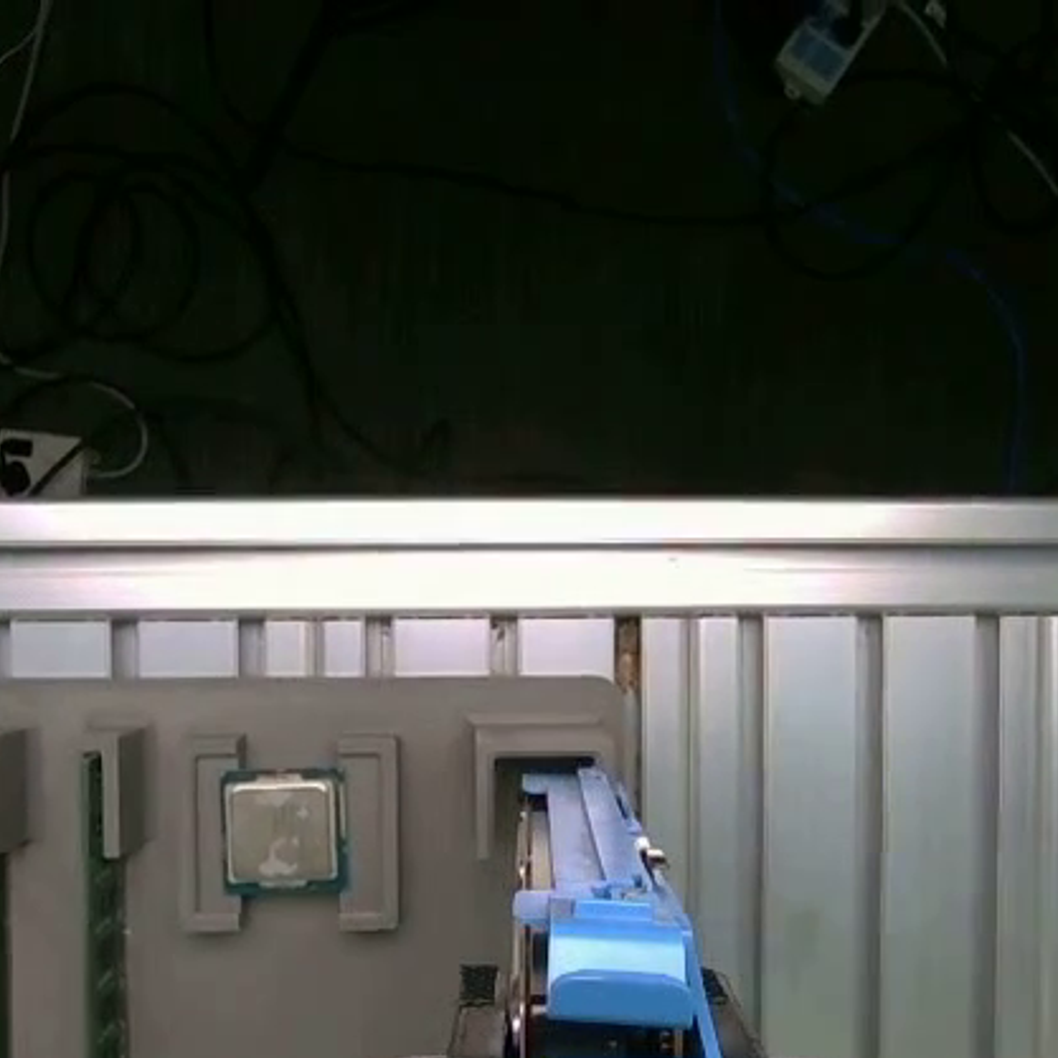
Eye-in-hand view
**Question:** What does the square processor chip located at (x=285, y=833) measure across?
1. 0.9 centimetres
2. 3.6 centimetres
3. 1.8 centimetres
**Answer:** 2

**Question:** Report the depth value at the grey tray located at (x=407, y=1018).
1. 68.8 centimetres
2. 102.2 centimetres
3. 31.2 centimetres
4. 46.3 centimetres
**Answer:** 3

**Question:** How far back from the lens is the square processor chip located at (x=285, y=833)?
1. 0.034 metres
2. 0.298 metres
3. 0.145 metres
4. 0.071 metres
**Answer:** 2

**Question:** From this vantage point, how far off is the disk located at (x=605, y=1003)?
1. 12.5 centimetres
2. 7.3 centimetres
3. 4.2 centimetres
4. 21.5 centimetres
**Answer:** 1

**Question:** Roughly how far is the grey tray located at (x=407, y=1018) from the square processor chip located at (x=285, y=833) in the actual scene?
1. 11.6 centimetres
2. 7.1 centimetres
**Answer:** 2

